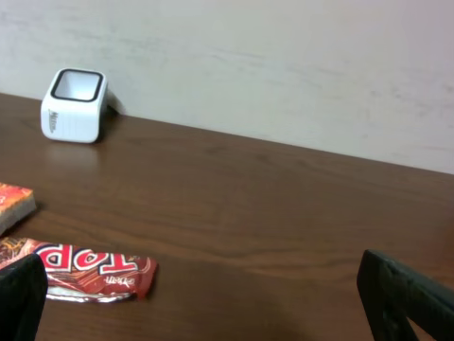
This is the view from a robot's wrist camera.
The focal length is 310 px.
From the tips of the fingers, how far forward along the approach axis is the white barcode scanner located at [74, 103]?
38.3 centimeters
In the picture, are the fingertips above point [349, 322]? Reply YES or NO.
YES
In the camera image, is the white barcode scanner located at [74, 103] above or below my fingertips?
above
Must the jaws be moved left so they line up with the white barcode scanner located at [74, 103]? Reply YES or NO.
YES
